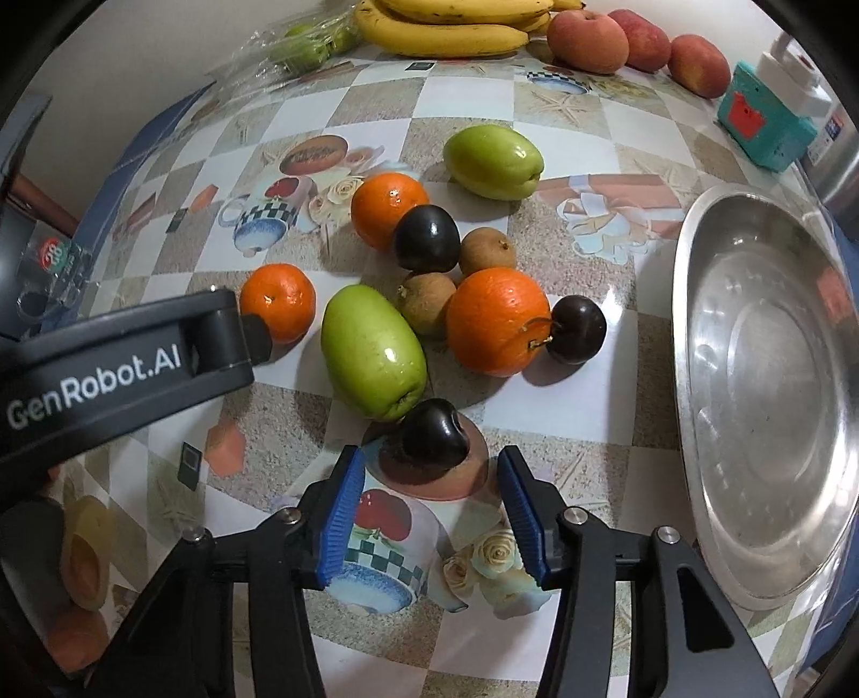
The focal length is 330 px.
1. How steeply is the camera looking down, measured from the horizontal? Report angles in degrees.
Approximately 72 deg.
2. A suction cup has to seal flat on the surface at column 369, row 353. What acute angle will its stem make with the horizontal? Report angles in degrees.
Approximately 83 deg.
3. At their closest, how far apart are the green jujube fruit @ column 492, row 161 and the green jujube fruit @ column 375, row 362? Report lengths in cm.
Approximately 6.9 cm.
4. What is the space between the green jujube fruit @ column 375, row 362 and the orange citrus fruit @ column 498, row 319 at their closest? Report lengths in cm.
Approximately 1.0 cm.
